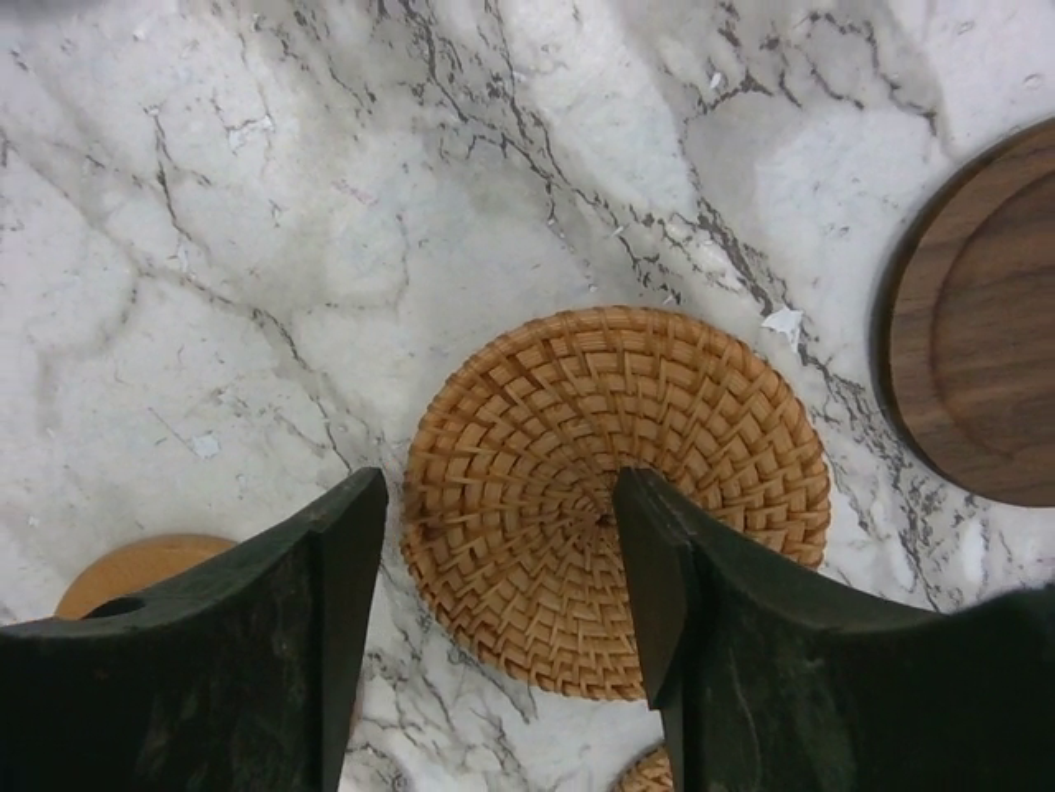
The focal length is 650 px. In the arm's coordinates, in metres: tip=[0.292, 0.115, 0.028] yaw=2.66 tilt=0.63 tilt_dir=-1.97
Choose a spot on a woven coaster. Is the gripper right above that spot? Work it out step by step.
Woven coaster: pixel (553, 479)
Going straight down, the gripper lands at: (504, 461)
Gap right in the image ≈ 0.012 m
Gap up in the image ≈ -0.004 m
Image right, in the arm's axes = (cos(yaw), sin(yaw)) = (cos(2.66), sin(2.66)) = (-0.886, 0.463)
Image up, in the arm's axes = (-sin(yaw), cos(yaw)) = (-0.463, -0.886)
Move = gap right × image right + gap up × image up = 0.012 × (-0.886, 0.463) + (-0.004) × (-0.463, -0.886) = (-0.009, 0.009) m
Target = tip + move = (0.292, 0.115) + (-0.009, 0.009) = (0.283, 0.124) m
Length of the move = √((-0.009)² + 0.009²) = 0.013 m
Lined up (within 0.02 m)? 0.013 < 0.02, so yes
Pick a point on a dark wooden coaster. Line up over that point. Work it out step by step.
Dark wooden coaster: pixel (983, 330)
Going straight down, the gripper lands at: (504, 461)
Gap right in the image ≈ 0.109 m
Gap up in the image ≈ 0.034 m
Image right, in the arm's axes = (cos(yaw), sin(yaw)) = (cos(2.66), sin(2.66)) = (-0.886, 0.463)
Image up, in the arm's axes = (-sin(yaw), cos(yaw)) = (-0.463, -0.886)
Move = gap right × image right + gap up × image up = 0.109 × (-0.886, 0.463) + 0.034 × (-0.463, -0.886) = (-0.112, 0.020) m
Target = tip + move = (0.292, 0.115) + (-0.112, 0.020) = (0.180, 0.135) m
Length of the move = √((-0.112)² + 0.020²) = 0.114 m
Lined up to begin with (within 0.02 m)? 0.114 ≥ 0.02, so no
